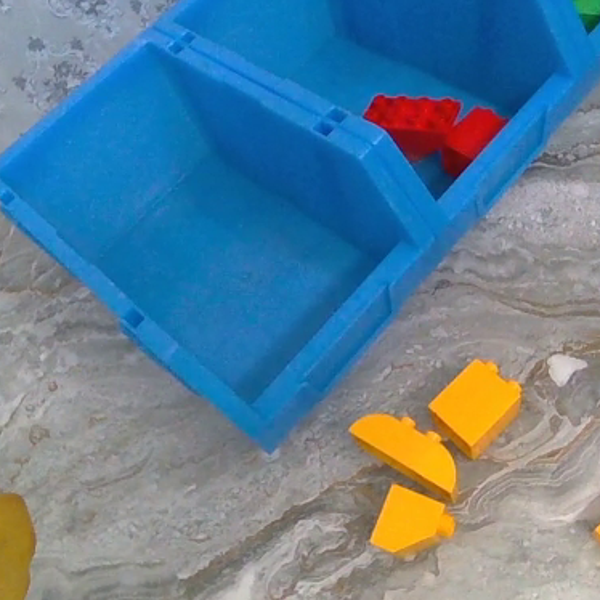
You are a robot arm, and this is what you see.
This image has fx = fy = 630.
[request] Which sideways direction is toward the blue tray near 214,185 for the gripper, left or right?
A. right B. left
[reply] B
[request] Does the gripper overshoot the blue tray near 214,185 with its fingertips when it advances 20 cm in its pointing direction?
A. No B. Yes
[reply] A
